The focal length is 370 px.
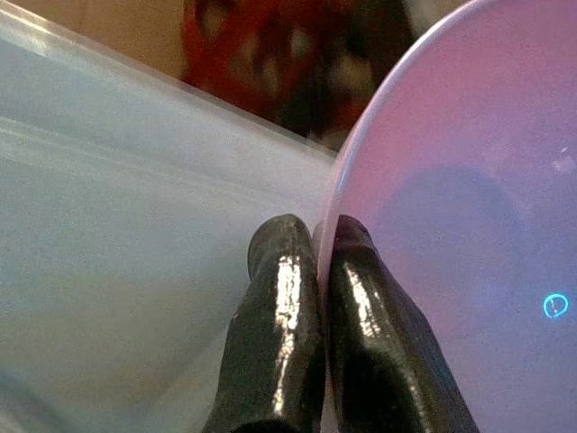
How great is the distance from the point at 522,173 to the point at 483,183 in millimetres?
15

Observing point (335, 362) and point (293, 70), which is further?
point (293, 70)

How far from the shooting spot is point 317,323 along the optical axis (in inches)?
2.46

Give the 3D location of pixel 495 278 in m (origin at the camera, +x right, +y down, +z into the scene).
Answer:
(0.079, 0.025, 0.138)

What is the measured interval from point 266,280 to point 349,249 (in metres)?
0.019

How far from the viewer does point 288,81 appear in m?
1.044

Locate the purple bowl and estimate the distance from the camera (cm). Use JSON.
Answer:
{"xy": [451, 225], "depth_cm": 12.9}

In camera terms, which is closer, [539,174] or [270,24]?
[539,174]

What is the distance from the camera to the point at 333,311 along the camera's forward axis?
0.070 metres

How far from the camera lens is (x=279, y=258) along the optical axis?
7.1 cm

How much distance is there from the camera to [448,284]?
0.432 feet

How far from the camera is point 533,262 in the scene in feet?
0.455

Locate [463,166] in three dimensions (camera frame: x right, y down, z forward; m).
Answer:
(0.060, -0.015, 0.125)

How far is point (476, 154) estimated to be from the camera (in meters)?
0.125

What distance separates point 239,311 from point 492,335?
117mm

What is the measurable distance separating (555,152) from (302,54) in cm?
92.5

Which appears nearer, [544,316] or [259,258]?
[259,258]

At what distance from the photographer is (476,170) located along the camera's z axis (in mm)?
127
